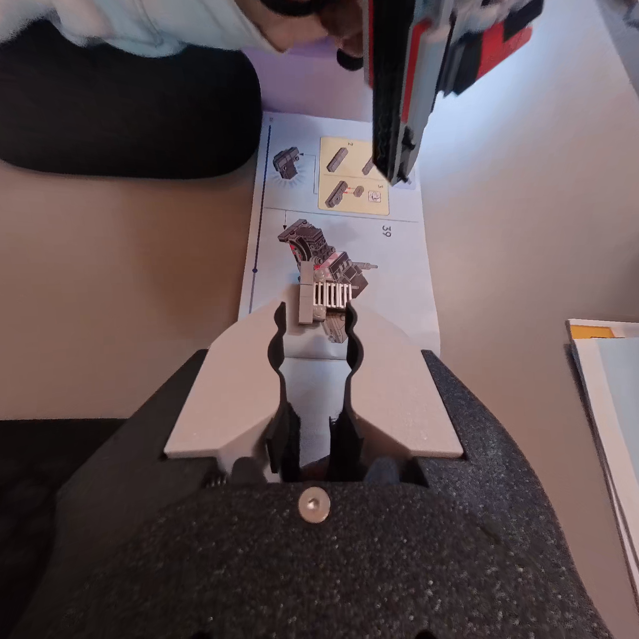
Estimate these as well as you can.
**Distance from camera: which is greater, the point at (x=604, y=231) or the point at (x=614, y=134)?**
the point at (x=614, y=134)

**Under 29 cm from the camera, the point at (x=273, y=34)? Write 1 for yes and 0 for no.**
1

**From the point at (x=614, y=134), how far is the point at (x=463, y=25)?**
29.3 cm

